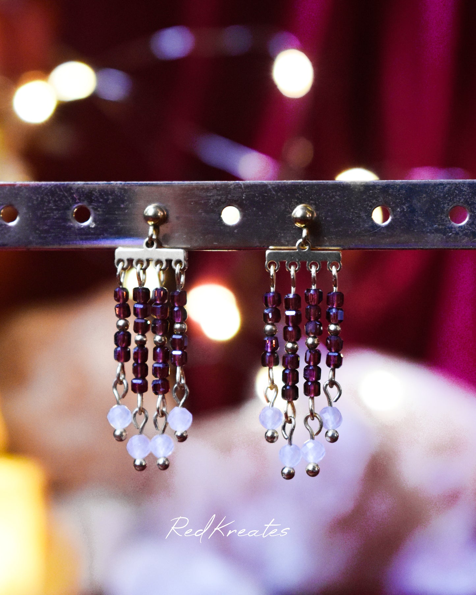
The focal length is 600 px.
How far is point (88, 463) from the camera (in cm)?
14.5
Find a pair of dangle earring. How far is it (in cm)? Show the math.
Location: (293, 347)
Edge pixels: (290, 478), (304, 205)
Apparent span = √((304 - 290)² + (478 - 205)²) = 273 px
Physical span ≈ 4.5 cm
Distance from the camera = focal length × physical span / apparent span = 600 × 4.5 / 273 = 9.9 cm
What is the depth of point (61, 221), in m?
0.106
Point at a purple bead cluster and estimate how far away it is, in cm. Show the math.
Location: (312, 343)
Edge pixels: (311, 396), (313, 288)
Apparent span = √((313 - 311)² + (396 - 288)²) = 108 px
Physical span ≈ 1.8 cm
Distance from the camera = focal length × physical span / apparent span = 600 × 1.8 / 108 = 10.0 cm
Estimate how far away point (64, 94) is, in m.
0.144
